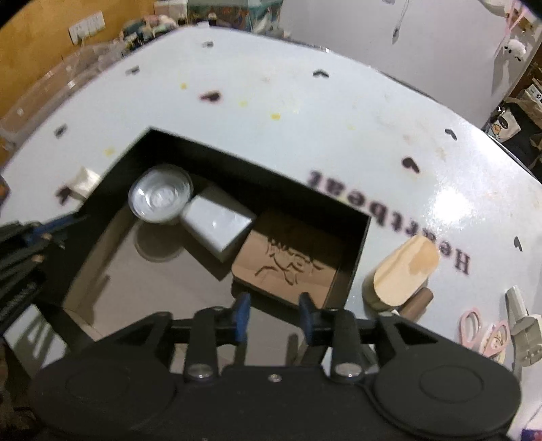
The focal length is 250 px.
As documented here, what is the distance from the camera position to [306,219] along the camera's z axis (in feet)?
0.667

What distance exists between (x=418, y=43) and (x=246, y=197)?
113.7 centimetres

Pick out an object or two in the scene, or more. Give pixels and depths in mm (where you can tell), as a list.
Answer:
- white block (217,220): 195 mm
- wooden wedge (403,271): 198 mm
- brown cylinder (420,302): 194 mm
- carved wooden board (287,261): 194 mm
- black open box (256,176): 184 mm
- clear round lid (159,196)

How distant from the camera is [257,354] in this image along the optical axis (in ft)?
0.591

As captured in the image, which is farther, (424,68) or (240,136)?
(424,68)

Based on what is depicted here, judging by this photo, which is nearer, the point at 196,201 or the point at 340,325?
the point at 340,325

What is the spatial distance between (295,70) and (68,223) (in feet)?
1.314

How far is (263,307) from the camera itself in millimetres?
197

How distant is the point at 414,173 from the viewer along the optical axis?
0.934 feet

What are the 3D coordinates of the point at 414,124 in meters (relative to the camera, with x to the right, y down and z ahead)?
(0.224, -0.179, 0.336)

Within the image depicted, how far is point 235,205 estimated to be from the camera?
20.2 cm

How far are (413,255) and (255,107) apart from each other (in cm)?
26.5

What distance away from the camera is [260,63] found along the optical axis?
368 millimetres

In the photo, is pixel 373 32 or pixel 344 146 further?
pixel 373 32

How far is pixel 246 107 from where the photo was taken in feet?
1.003

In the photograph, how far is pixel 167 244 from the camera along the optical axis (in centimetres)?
21.1

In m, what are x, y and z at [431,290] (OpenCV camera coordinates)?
(0.158, 0.056, 0.218)

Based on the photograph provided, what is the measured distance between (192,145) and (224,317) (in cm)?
14.6
